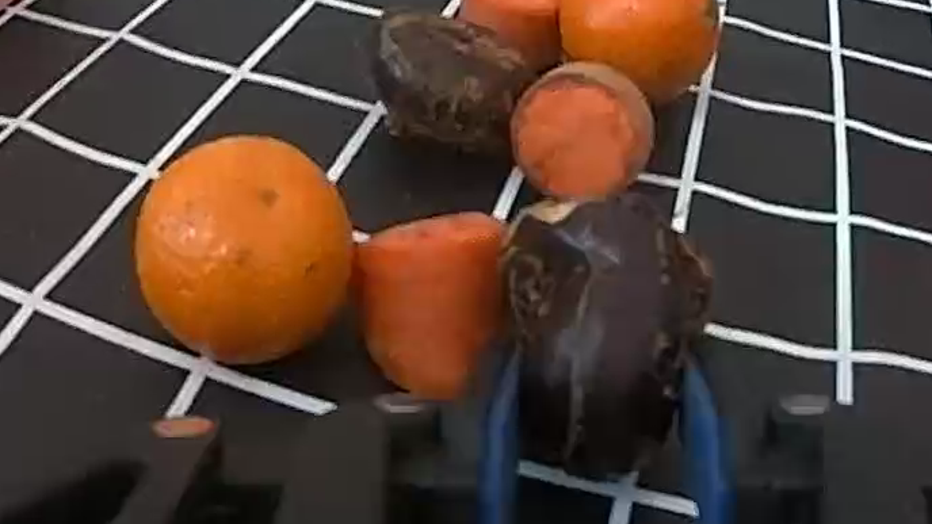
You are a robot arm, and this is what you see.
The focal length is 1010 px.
Nudging the orange seen at x=240, y=244 so it sits nearer the image's vertical centre line means moving it which way, right or left?
Answer: right
In a 1x2 grid whose cells are indexed by increasing x, which cell contains the orange seen at x=240, y=244, column 1 or column 0?
Answer: column 0
